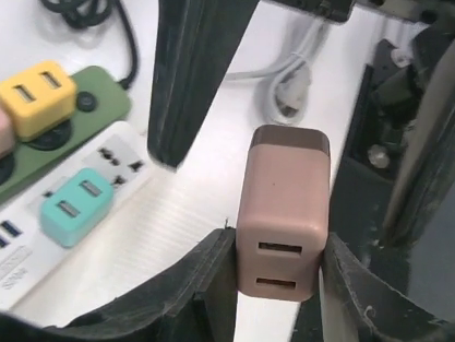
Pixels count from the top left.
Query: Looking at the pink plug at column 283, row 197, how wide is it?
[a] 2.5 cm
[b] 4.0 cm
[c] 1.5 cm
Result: a
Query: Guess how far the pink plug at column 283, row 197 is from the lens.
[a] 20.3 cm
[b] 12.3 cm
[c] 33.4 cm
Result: b
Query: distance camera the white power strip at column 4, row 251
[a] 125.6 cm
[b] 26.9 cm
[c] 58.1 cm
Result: b
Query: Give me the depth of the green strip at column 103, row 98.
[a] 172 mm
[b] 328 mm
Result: b
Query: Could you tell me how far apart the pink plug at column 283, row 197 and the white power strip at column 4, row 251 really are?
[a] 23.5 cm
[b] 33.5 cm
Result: a
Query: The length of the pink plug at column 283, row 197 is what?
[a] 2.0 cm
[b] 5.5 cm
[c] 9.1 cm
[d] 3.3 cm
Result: b
